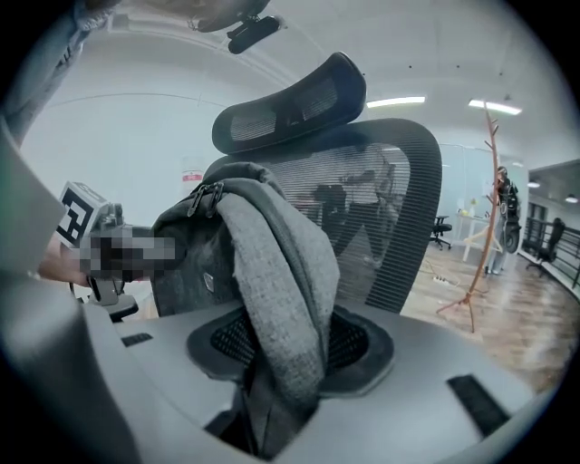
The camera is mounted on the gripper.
farther from viewpoint the point at (224, 150) vs the point at (274, 147) ... the point at (224, 150)
farther object (the point at (163, 211) | the point at (267, 146)) ... the point at (163, 211)
closer one (the point at (261, 146), the point at (192, 189)) ... the point at (261, 146)
